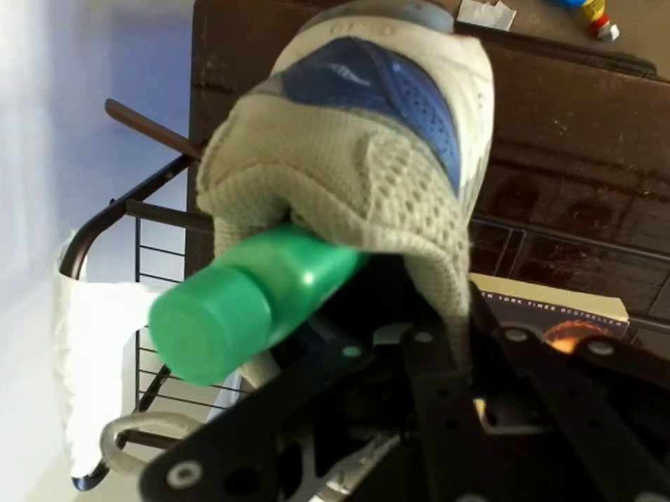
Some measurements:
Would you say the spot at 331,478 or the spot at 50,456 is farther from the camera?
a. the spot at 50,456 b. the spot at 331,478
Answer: a. the spot at 50,456
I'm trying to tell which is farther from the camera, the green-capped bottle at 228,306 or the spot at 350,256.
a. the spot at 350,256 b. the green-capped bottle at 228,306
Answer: a. the spot at 350,256
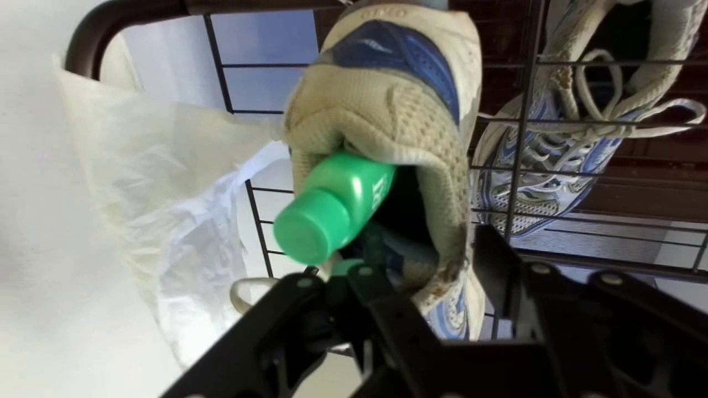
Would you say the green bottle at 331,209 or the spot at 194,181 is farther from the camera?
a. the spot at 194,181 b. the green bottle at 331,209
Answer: a. the spot at 194,181
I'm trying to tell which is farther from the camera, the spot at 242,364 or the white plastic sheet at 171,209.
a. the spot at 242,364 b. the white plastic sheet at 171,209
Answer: b. the white plastic sheet at 171,209
